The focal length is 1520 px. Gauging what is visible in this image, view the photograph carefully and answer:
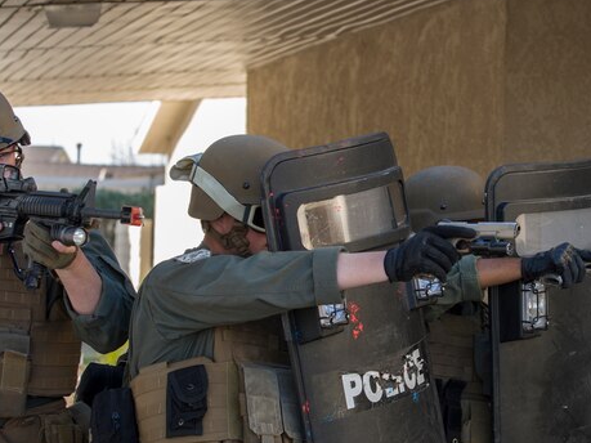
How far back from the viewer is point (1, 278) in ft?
14.2

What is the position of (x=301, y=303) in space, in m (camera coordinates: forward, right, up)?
(3.44, 0.01, -0.19)

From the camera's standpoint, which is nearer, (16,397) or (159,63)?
(16,397)

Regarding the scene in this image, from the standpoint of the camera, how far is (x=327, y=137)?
9682 mm

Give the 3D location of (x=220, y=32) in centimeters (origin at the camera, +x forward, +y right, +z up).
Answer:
(933, -46, 116)

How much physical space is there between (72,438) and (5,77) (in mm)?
7272

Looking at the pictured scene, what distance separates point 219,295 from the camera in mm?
3555

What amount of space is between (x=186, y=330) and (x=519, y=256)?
2.71 feet

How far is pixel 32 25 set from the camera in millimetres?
8440

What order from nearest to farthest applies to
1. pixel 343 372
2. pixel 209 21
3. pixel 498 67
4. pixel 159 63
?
pixel 343 372 < pixel 498 67 < pixel 209 21 < pixel 159 63

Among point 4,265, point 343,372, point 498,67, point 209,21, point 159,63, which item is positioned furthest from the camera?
point 159,63

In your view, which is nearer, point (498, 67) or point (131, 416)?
point (131, 416)

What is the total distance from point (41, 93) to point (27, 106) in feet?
4.77

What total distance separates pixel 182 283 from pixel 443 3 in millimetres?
4389

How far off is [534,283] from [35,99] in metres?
9.74

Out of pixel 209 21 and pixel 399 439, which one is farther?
pixel 209 21

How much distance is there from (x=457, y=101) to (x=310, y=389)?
4127 mm

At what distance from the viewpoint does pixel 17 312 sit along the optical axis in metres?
4.32

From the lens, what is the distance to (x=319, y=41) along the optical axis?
9.70m

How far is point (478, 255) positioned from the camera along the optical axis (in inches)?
140

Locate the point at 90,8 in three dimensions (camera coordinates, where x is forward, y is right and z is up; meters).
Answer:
(7.76, -1.04, 1.09)

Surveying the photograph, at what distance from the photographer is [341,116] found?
30.8 feet

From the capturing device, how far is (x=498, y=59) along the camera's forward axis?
709cm
